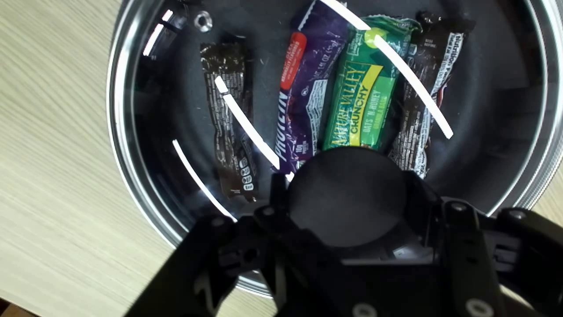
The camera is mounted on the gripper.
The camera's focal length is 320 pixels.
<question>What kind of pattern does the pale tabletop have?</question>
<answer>It has a fine, streaky wood-grain pattern.</answer>
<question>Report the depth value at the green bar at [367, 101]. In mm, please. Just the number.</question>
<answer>229</answer>
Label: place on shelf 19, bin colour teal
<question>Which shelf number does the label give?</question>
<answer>The label gives shelf 19.</answer>
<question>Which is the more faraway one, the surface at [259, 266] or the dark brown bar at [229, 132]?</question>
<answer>dark brown bar at [229, 132]</answer>
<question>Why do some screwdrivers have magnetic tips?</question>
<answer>A magnetic tip helps hold steel screws in place while they are being driven.</answer>
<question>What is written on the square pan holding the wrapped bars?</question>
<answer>The pan is round rather than square, and no writing can be seen on it.</answer>
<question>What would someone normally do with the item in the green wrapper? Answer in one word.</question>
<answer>Eat</answer>
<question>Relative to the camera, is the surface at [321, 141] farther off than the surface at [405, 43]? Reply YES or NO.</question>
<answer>YES</answer>
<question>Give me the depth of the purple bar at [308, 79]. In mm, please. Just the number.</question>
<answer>215</answer>
